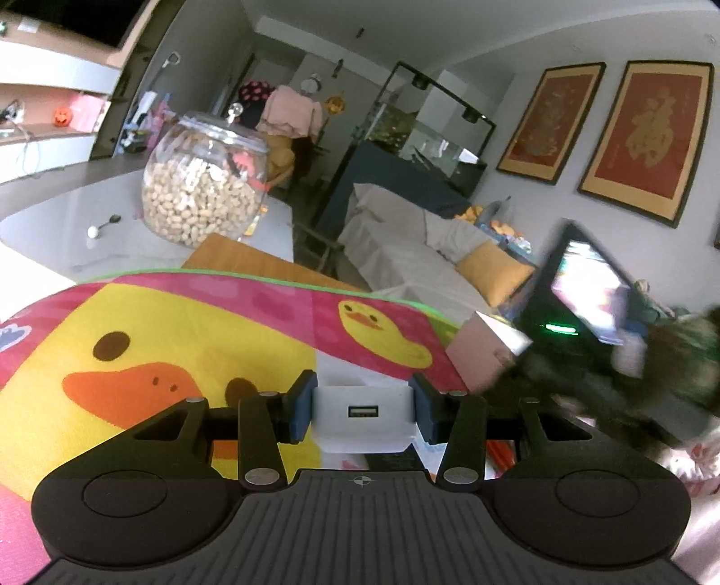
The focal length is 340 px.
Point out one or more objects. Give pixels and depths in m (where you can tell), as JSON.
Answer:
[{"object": "covered sofa", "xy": [427, 242]}, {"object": "grey table", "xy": [67, 228]}, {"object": "colourful duck-print mat", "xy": [181, 332], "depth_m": 0.208}, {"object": "spoon", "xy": [95, 230], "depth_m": 0.447}, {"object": "white USB charger block", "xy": [363, 415], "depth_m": 0.116}, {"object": "pink box", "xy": [482, 351], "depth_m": 0.363}]

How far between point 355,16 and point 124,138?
10.138 ft

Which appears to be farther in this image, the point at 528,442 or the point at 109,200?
the point at 109,200

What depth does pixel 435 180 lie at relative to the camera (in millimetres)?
2391

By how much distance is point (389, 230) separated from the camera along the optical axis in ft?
6.35

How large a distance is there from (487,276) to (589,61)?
1.96m

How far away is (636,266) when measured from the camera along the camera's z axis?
3.686ft

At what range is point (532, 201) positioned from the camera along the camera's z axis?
1.91 metres

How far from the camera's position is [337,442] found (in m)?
0.12

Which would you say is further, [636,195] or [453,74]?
[453,74]

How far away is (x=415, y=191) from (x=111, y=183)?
2041mm

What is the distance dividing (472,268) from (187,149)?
4.662 feet

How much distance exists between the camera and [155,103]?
2.59m

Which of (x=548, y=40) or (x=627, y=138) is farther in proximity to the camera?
(x=548, y=40)

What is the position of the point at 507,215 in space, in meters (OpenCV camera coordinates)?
(0.961, -0.529, 2.016)

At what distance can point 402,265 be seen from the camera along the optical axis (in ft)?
4.39

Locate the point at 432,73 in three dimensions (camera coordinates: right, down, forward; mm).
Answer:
(916, -2853, 3549)

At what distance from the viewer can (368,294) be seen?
48.8cm
